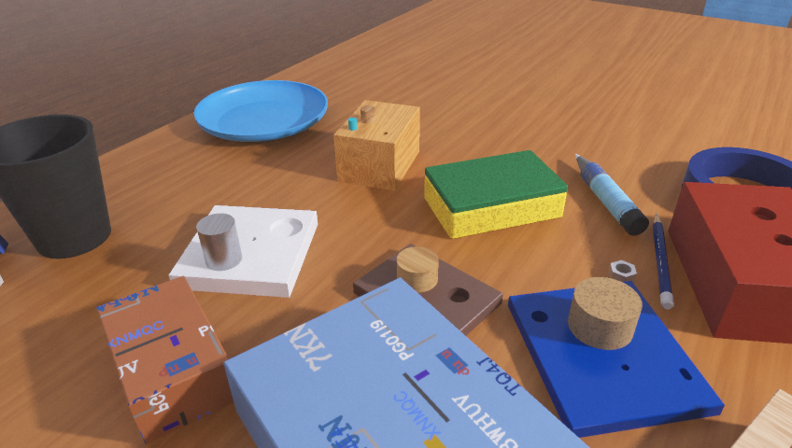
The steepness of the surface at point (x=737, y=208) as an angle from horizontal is 0°.
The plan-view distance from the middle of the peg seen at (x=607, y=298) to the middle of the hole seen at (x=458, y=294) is 9.0 cm.
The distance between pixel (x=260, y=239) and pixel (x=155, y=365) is 14.0 cm.
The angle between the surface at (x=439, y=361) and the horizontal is 0°.
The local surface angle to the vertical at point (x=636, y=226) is 0°.
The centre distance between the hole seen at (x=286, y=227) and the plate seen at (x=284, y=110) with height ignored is 22.0 cm.
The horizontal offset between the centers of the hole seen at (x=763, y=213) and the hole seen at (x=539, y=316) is 16.8 cm.
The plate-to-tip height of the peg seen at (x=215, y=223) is 3.1 cm.
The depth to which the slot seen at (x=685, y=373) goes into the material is 0.4 cm.
